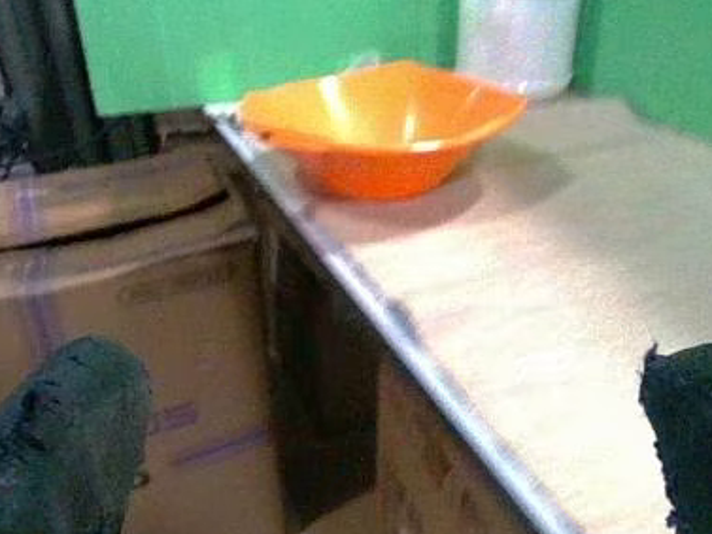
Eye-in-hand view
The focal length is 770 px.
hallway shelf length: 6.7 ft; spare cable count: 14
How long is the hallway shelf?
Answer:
6.7 ft
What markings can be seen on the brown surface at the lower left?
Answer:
It has a few purple streaks on it.
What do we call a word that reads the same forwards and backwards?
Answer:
A word that reads the same in both directions is called a palindrome.
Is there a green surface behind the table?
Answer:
Yes, there is.
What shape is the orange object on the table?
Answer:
A wide, flared bowl shape
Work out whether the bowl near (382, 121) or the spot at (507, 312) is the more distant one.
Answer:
The bowl near (382, 121).
